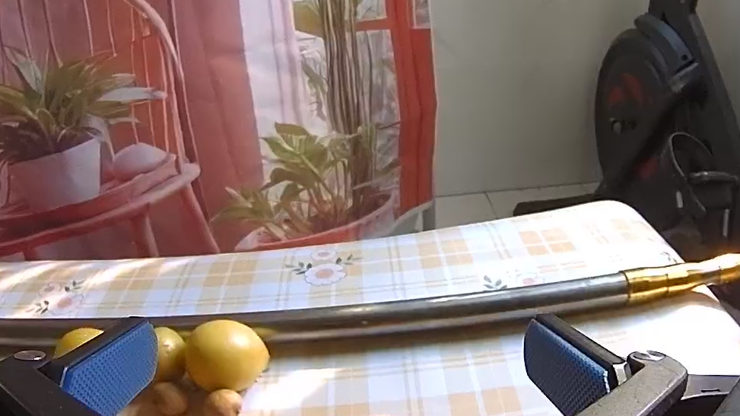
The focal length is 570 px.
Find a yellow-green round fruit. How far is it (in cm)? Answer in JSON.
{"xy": [224, 353], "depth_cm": 38.7}
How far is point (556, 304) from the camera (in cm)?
43.0
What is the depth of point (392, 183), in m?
1.12
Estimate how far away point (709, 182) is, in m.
0.69
